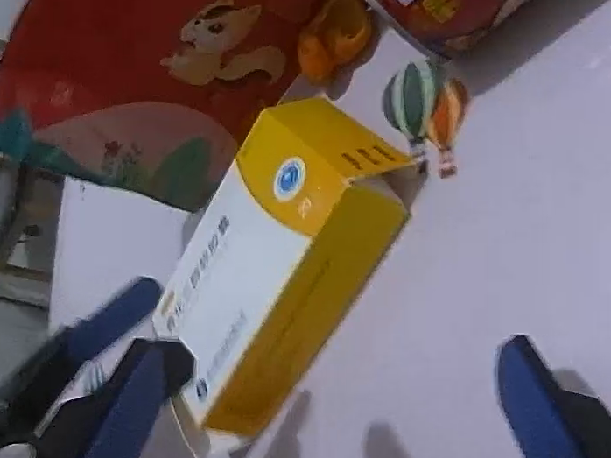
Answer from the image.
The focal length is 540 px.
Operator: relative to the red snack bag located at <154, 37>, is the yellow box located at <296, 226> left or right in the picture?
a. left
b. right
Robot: b. right
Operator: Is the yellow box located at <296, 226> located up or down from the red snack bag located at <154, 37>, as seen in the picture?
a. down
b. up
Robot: a. down
